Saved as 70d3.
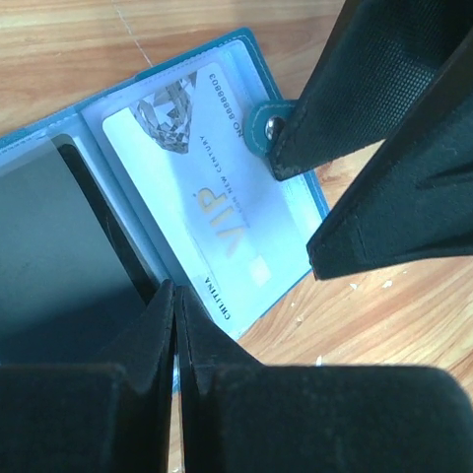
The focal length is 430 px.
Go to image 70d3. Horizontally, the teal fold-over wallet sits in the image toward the left.
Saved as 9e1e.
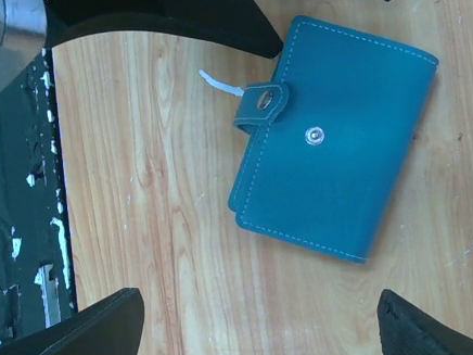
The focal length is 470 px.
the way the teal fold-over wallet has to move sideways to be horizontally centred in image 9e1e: left.
